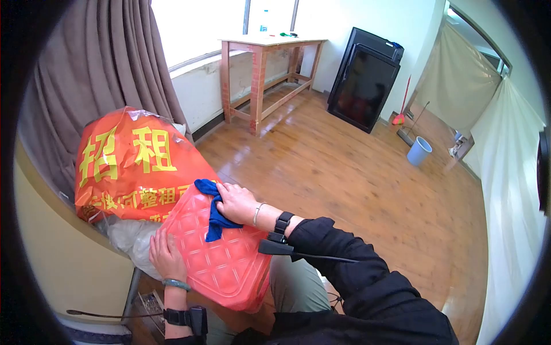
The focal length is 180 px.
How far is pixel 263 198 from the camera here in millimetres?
1017

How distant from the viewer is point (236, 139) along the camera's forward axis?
1270 mm

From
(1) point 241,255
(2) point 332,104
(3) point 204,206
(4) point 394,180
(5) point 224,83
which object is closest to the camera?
(1) point 241,255

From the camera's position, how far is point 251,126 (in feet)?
4.074

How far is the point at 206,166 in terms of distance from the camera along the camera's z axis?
0.760m

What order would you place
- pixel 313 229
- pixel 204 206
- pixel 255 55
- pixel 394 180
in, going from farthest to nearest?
pixel 394 180
pixel 255 55
pixel 204 206
pixel 313 229

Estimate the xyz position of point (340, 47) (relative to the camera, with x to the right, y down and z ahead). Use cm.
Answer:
(60.3, -126.0, 140.1)

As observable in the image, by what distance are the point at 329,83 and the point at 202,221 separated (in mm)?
1899

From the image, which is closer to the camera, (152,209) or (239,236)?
(239,236)

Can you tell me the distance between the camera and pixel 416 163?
52.82 inches

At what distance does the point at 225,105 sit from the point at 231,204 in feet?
3.311

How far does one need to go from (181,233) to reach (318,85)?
1.963m

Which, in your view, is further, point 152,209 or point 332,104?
point 332,104

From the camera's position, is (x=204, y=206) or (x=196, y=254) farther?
(x=204, y=206)

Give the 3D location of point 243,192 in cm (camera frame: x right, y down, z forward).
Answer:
(-9.5, 5.4, 43.3)

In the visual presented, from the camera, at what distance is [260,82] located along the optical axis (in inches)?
38.31

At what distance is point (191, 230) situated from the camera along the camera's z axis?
0.381 metres

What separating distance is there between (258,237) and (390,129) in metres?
1.930

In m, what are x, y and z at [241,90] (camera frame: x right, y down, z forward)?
(-0.330, -0.659, 1.319)

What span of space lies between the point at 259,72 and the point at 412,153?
4.778 ft

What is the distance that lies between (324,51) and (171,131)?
169.5cm

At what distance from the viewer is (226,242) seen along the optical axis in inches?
14.96

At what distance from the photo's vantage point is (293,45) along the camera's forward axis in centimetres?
108.8
